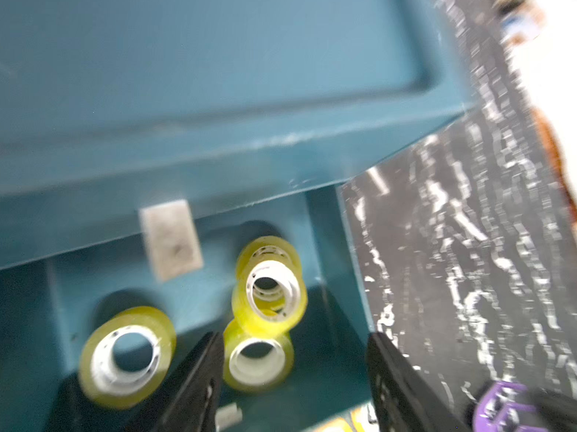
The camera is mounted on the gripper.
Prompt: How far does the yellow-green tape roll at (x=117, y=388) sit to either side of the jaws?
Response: left 10.6 cm

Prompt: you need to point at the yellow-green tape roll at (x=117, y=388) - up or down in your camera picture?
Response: down

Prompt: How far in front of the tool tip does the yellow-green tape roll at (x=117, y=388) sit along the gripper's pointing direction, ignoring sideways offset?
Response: around 2.3 cm

